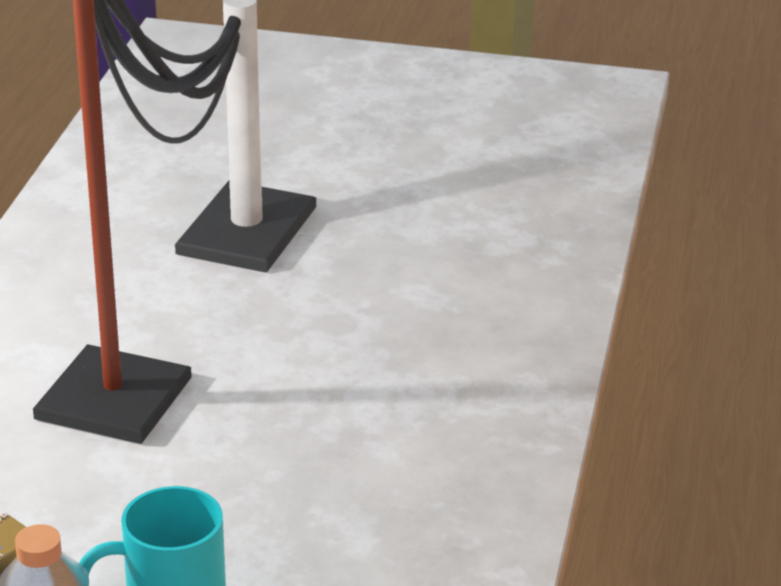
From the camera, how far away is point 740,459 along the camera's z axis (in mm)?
3079

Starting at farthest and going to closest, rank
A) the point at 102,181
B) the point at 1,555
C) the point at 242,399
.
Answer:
the point at 242,399 → the point at 102,181 → the point at 1,555

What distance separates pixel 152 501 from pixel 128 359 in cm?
30.8

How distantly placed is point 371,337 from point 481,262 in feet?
0.53

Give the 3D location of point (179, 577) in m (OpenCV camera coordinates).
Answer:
(-0.146, 0.197, 1.435)

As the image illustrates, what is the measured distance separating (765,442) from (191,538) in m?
1.76

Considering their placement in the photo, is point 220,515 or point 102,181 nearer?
point 220,515

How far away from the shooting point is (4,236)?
196.1 centimetres

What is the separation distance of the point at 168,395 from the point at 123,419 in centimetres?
4.9

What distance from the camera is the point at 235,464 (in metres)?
1.67

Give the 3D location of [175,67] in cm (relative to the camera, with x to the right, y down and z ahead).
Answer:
(-23.4, -24.6, 225.9)

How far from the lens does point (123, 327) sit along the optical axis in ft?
6.01

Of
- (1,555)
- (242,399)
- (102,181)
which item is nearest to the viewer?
(1,555)

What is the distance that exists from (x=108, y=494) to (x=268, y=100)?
67.5 cm

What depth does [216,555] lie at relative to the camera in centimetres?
144.9

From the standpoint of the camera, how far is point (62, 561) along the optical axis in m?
1.39

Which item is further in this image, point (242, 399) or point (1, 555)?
point (242, 399)

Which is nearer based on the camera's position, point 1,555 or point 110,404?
point 1,555

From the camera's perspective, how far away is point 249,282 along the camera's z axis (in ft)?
6.22

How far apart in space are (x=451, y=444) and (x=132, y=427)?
0.855 feet

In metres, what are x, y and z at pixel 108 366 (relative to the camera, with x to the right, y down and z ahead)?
(-0.234, 0.061, 1.714)

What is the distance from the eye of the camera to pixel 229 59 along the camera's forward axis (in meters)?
1.84

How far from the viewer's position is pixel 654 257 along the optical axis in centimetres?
355.2
